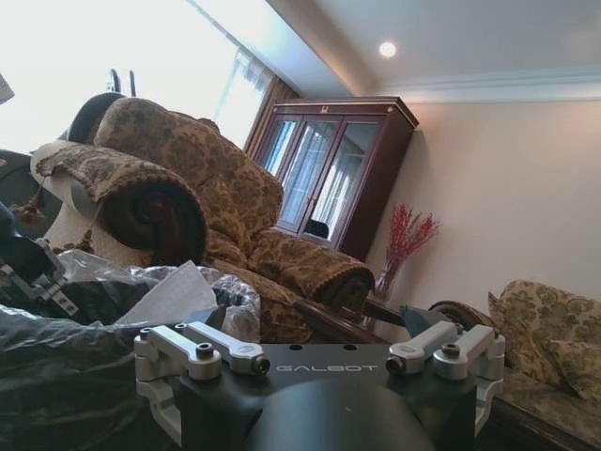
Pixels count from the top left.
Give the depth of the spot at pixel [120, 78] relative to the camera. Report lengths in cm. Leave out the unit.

230.6

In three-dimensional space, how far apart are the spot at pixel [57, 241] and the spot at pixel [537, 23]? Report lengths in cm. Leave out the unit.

284.6

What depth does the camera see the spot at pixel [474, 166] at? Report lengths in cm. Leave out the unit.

274.2

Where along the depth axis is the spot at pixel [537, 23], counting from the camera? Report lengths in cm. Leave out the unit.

226.2

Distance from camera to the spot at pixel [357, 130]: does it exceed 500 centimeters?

No.

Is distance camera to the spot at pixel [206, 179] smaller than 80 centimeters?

No.

